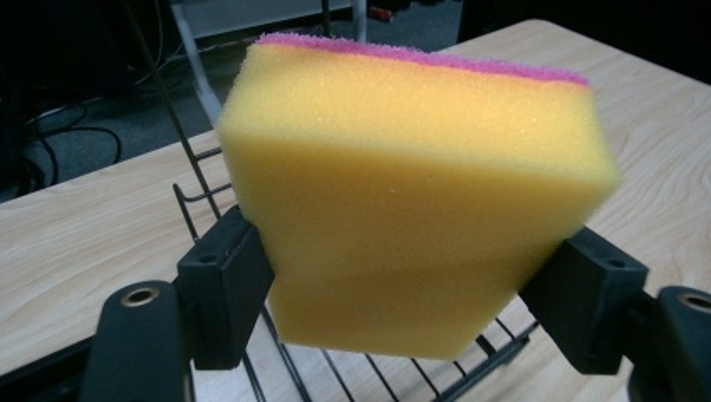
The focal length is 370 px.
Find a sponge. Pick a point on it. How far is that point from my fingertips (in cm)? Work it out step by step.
Where the fingertips would meet: at (386, 225), depth ≈ 11.4 cm
Sponge: at (421, 163), depth ≈ 5.2 cm
Forward = object depth - fingertip depth = 5.2 - 11.4 = -6.2 cm
Right of the fingertips ≈ 0.0 cm
Down from the fingertips ≈ -1.3 cm
Total distance = sqrt(forward^2 + right^2 + down^2) = sqrt((-6.2)^2 + 0.0^2 + (-1.3)^2) = 6.3 cm
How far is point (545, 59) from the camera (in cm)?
46.0
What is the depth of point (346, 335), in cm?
11.6
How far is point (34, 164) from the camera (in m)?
1.225
